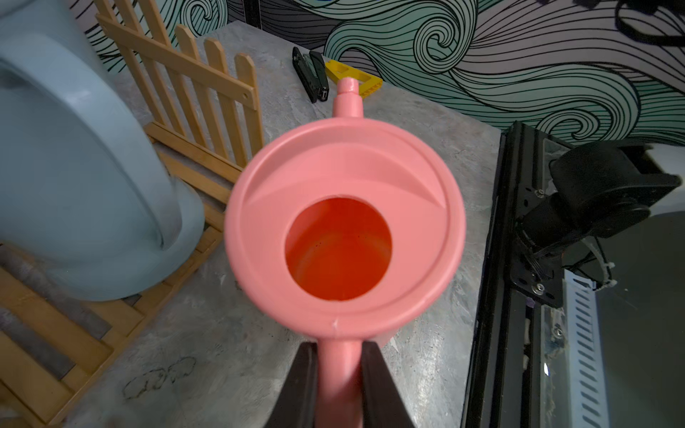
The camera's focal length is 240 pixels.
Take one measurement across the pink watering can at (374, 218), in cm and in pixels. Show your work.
Physical size ≈ 8.4 cm
Edge pixels: (279, 322), (435, 153)
Size in the image = √((435 − 279)² + (322 − 153)²) = 230 px
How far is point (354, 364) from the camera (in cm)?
7.3
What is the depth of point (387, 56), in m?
0.592
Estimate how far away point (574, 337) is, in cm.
29.5
